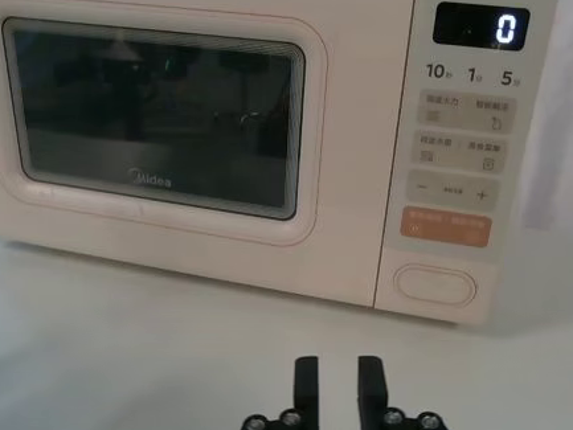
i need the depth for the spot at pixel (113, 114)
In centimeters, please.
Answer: 38.7 centimeters.
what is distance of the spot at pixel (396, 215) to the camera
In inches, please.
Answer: 14.0 inches.
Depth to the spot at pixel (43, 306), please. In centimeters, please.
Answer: 39.3 centimeters.
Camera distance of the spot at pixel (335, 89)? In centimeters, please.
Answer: 33.5 centimeters.
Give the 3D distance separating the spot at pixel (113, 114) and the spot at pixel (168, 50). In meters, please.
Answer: 0.068 meters.
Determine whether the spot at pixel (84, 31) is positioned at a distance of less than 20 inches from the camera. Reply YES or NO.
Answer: YES.
